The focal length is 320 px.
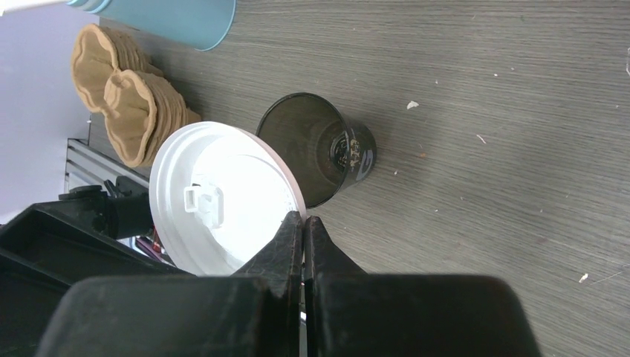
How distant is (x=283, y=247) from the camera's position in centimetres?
10.1

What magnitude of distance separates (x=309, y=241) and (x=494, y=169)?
0.21m

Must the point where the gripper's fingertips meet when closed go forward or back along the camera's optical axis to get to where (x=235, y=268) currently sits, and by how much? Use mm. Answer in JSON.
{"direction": "forward", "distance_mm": 27}

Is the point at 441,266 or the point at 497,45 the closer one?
the point at 497,45

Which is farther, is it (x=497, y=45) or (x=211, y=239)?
(x=497, y=45)

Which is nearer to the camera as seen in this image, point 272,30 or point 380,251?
point 380,251

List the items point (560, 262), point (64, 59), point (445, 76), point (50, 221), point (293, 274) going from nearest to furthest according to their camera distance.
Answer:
point (293, 274) < point (50, 221) < point (560, 262) < point (445, 76) < point (64, 59)

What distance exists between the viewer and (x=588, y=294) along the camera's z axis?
0.759 ft

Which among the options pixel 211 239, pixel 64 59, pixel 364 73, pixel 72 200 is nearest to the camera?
pixel 211 239

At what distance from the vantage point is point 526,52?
9.53 inches

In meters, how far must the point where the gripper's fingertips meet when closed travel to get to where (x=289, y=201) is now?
0.01

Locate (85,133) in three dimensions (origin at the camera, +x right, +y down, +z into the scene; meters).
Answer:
(-0.471, -0.103, 0.665)

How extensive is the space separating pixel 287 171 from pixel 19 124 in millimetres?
706

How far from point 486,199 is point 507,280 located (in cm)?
6.7

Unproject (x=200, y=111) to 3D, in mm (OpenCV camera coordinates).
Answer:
(-152, -97, 441)

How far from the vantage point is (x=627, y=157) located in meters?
0.22

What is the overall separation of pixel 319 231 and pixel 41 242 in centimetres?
13.2

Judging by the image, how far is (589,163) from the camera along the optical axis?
0.23 metres

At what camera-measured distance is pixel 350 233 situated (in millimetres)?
331

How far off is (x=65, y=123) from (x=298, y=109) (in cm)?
62.4

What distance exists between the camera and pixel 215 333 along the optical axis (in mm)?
30

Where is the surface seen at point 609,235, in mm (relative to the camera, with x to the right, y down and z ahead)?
(210, 37, 223)

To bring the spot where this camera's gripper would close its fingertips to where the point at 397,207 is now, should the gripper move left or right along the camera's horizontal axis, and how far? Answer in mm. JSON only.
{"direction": "right", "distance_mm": 85}

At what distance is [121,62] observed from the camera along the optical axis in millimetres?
408

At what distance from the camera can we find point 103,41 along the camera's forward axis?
0.41m

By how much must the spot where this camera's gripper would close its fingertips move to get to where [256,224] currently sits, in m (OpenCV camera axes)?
(-0.025, 0.004, 0.018)

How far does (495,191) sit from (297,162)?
0.17 meters
